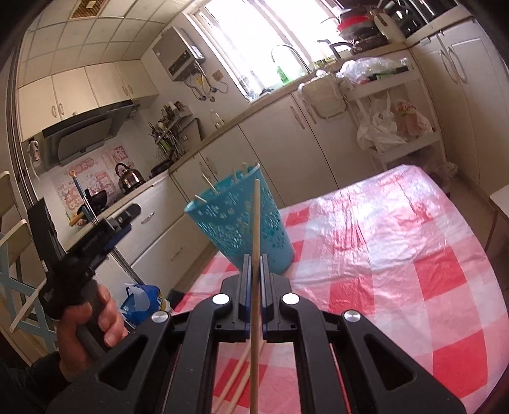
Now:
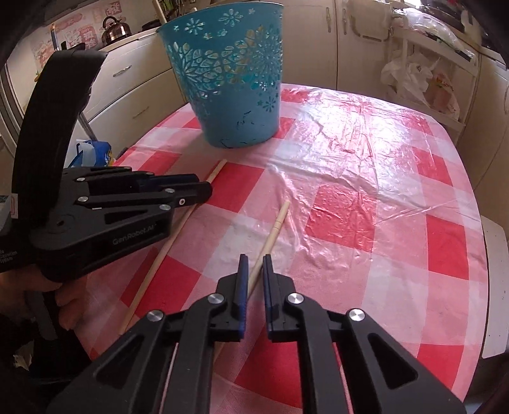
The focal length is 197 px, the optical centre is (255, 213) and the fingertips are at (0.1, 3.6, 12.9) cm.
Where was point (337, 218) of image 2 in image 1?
[346, 302]
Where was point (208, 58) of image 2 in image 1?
[229, 230]
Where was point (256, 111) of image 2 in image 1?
[273, 252]
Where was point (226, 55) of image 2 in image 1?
[239, 224]
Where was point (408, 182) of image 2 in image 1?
[394, 246]
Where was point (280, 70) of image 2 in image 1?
[277, 215]
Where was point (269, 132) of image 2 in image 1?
[288, 261]
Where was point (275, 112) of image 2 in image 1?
[286, 245]
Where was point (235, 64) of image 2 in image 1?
[247, 228]
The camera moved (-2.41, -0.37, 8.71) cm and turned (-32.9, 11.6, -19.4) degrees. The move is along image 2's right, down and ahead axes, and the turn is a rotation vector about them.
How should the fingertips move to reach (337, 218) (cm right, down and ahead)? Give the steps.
Same point in image 1: (346, 302)
Lens distortion: too large to triangulate
Depth by eye ≈ 14.5 cm
Right of the camera ≈ 6.4 cm
Down from the camera ≈ 0.4 cm
From the fingertips = (right, down, depth) - fingertips = (6.4, 0.4, 14.5) - (0.1, 3.6, 12.9) = (6.3, -3.2, 1.6) cm
Is that point where the fingertips would close? no
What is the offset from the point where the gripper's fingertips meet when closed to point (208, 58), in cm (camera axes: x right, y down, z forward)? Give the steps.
Same point in image 1: (229, 230)
Lens distortion: too large to triangulate
Depth by eye ≈ 12.5 cm
Right of the camera ≈ -4.0 cm
Down from the camera ≈ -13.2 cm
From the fingertips = (right, down, depth) - fingertips = (-4.0, -13.2, 12.5) - (0.1, 3.6, 12.9) = (-4.1, -16.8, -0.4) cm
Is that point where the fingertips would close? no
